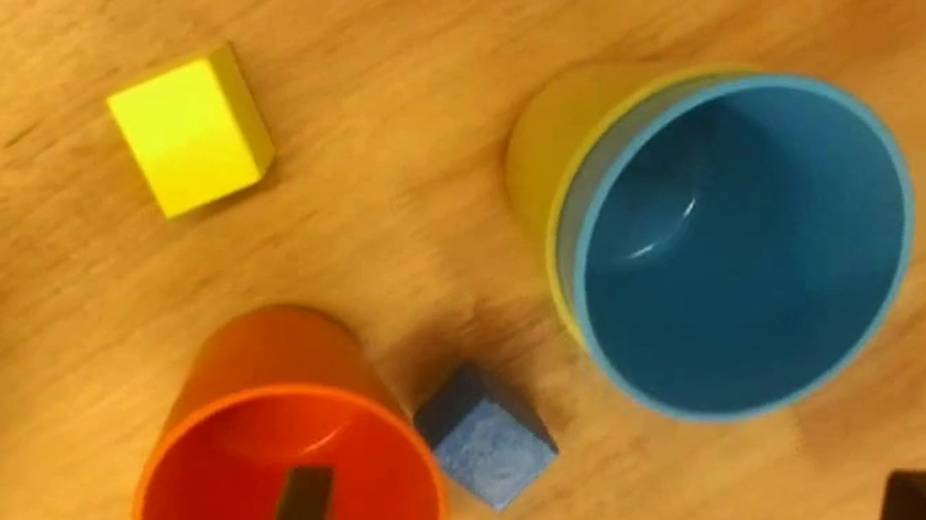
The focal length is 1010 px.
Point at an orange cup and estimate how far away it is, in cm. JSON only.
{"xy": [271, 428], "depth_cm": 33.2}
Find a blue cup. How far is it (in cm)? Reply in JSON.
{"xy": [745, 248], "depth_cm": 27.3}
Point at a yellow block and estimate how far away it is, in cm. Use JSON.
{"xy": [193, 130], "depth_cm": 26.1}
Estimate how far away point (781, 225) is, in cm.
26.1
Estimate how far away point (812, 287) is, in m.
0.25
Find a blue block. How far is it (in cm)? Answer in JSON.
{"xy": [487, 436], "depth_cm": 31.3}
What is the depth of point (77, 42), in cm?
27.4
